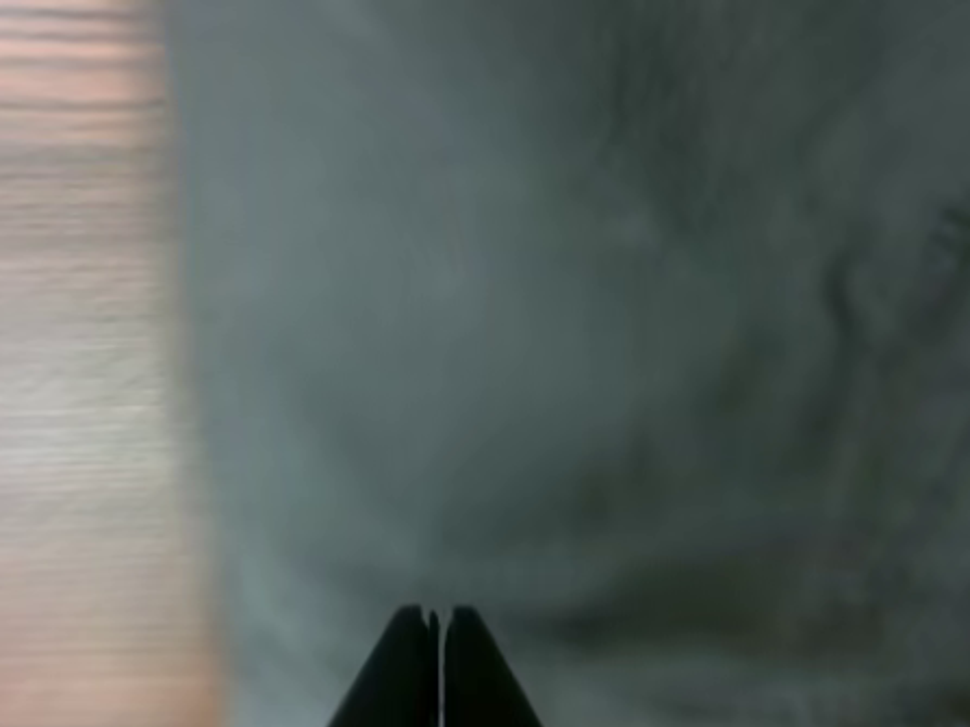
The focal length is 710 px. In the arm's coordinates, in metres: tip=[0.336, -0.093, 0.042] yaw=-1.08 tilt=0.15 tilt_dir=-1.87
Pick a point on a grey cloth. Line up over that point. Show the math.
Grey cloth: at (662, 283)
Going straight down, the gripper lands at: (411, 399)
Error right in the picture ≈ 0.049 m
Error up in the picture ≈ 0.025 m
Picture right, in the arm's axes = (cos(yaw), sin(yaw)) = (cos(-1.08), sin(-1.08)) = (0.471, -0.882)
Picture up, in the arm's axes = (-sin(yaw), cos(yaw)) = (0.882, 0.471)
Move = error right × picture right + error up × picture up = 0.049 × (0.471, -0.882) + 0.025 × (0.882, 0.471) = (0.045, -0.031) m
Target = tip + move = (0.336, -0.093) + (0.045, -0.031) = (0.381, -0.124) m
Length of the move = √(0.045² + (-0.031)²) = 0.055 m
Already lined up (within 0.02 m)? 0.055 ≥ 0.02, so no
